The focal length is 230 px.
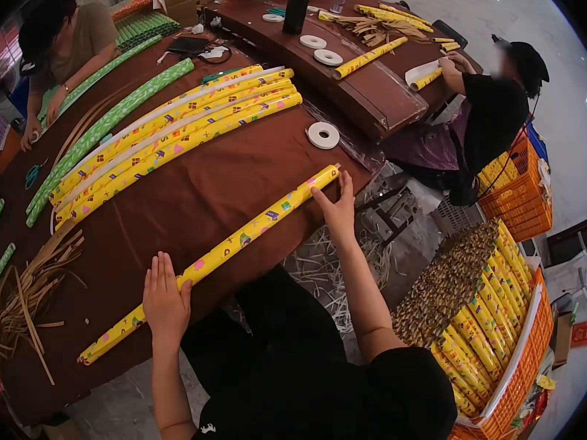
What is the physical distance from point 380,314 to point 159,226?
469 millimetres

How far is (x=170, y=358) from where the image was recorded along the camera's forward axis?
27.7 centimetres

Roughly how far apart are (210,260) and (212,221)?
3.37 inches

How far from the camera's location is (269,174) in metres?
0.456

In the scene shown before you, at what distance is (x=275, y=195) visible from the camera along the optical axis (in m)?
0.444

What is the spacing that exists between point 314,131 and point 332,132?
0.046 meters

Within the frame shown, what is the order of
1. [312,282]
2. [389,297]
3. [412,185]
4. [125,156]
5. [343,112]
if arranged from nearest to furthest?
[125,156], [343,112], [412,185], [312,282], [389,297]

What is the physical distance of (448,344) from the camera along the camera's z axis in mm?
406

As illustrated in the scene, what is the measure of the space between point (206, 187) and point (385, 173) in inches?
52.30

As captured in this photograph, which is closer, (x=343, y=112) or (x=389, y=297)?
(x=343, y=112)

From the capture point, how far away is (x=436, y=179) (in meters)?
0.771

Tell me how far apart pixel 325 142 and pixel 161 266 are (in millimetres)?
426

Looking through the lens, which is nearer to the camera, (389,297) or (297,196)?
(297,196)

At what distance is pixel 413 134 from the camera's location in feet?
2.603

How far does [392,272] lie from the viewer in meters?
1.535

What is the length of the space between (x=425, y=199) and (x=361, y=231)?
1.659 feet

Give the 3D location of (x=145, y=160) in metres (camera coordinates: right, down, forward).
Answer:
(-0.311, -0.127, 0.390)

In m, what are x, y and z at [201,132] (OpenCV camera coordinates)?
(-0.197, -0.190, 0.431)

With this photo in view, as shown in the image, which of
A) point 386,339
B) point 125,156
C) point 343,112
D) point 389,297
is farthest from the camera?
point 389,297

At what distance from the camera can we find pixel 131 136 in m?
0.393

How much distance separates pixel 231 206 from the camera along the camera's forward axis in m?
0.425

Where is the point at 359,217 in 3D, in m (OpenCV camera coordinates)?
(0.398, -0.013, 1.322)
